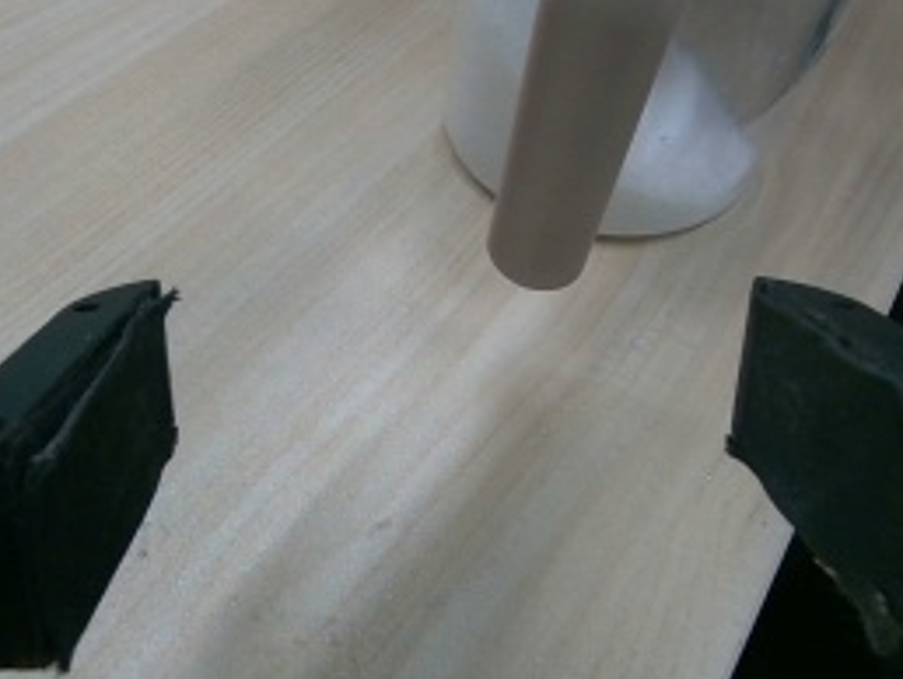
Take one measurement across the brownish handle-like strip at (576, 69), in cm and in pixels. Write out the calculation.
Actual size ~ 1.8 cm
Opposite edges: (529, 54), (649, 93)
Size in pixels = sqrt((649 - 529)**2 + (93 - 54)**2) = 126 px
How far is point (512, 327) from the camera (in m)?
0.163
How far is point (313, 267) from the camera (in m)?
0.170
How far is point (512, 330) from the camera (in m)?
0.162
